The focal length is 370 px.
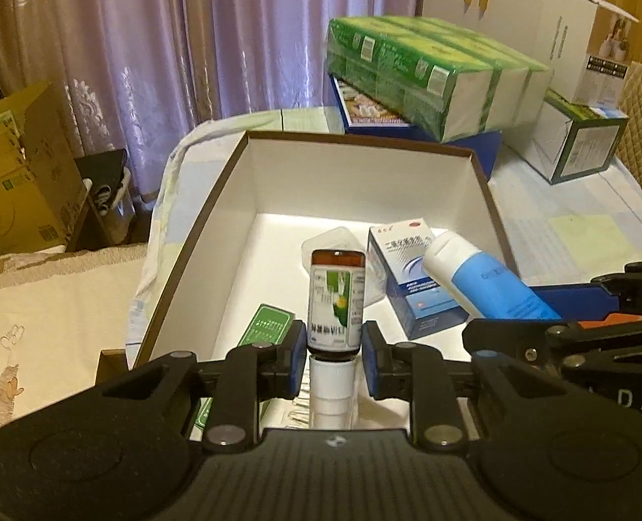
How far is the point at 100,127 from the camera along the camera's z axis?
1340 mm

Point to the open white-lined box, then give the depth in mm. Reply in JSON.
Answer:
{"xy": [294, 181], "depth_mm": 418}

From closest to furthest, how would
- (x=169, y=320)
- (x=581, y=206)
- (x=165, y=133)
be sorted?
(x=169, y=320) → (x=581, y=206) → (x=165, y=133)

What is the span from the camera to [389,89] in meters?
0.44

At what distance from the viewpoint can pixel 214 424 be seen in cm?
6.7

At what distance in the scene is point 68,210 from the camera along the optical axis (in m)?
0.90

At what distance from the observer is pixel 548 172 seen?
1.704 feet

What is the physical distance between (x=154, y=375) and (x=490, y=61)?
1.592ft

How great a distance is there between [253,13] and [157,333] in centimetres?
134.7

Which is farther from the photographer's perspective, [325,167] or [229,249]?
[325,167]

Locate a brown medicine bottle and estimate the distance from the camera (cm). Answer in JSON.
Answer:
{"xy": [337, 305], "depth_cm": 14.8}

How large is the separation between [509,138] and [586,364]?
0.62m

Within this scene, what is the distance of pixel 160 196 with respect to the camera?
0.56m

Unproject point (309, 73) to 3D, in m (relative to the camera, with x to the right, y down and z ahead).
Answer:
(-0.051, -0.751, 1.365)

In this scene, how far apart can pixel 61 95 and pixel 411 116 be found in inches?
59.38

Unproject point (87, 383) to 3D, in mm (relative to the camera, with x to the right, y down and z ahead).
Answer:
(-439, 236, 571)

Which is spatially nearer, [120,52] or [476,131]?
[476,131]

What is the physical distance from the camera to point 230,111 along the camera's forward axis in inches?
55.80

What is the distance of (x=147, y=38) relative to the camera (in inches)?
44.35
